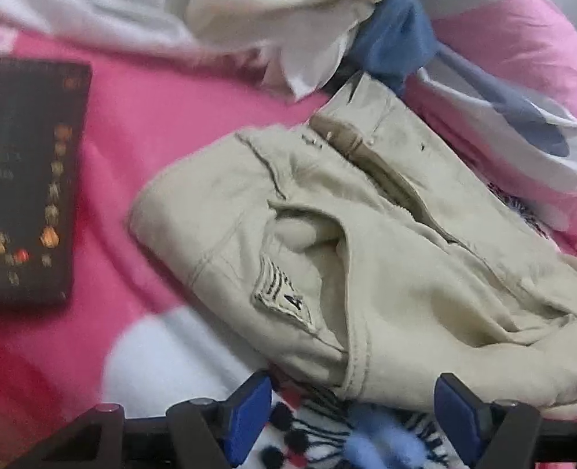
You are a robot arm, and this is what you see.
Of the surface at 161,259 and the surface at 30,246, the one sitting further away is the surface at 161,259.
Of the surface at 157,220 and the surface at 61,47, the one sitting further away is the surface at 61,47.
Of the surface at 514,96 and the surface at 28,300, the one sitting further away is the surface at 514,96.
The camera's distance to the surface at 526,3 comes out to 48.8 cm.
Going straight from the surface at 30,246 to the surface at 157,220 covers 5.5 cm.
